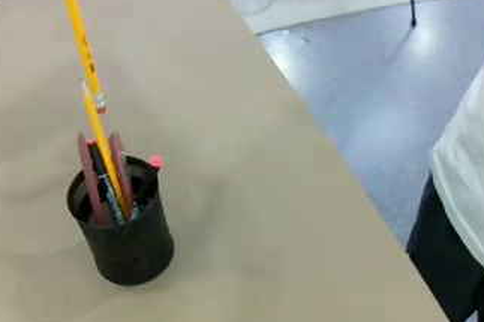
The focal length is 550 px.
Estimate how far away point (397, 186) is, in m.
1.77
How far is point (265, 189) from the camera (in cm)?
58.6
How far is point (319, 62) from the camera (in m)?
2.20
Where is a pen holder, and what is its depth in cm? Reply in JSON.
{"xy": [132, 253], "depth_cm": 48.4}
